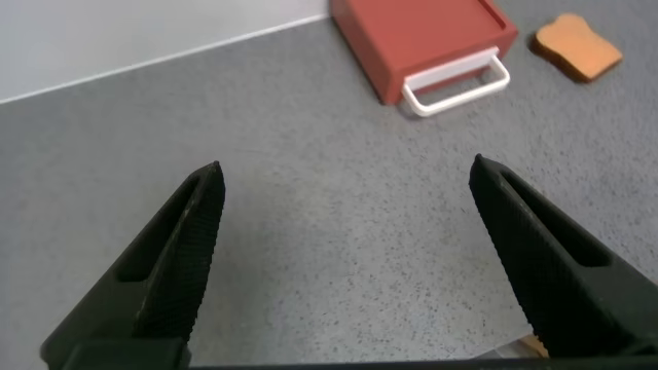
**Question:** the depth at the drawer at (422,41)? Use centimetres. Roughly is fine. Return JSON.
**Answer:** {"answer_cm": 45}

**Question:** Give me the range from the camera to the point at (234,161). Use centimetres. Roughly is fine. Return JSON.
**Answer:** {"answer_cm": 47}

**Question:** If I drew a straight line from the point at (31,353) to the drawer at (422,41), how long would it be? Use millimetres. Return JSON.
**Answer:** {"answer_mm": 609}

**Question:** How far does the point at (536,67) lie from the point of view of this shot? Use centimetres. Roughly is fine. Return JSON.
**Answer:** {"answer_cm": 53}

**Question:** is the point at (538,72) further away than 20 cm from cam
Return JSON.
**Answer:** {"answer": true}

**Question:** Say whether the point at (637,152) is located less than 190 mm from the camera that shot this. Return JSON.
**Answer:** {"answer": false}

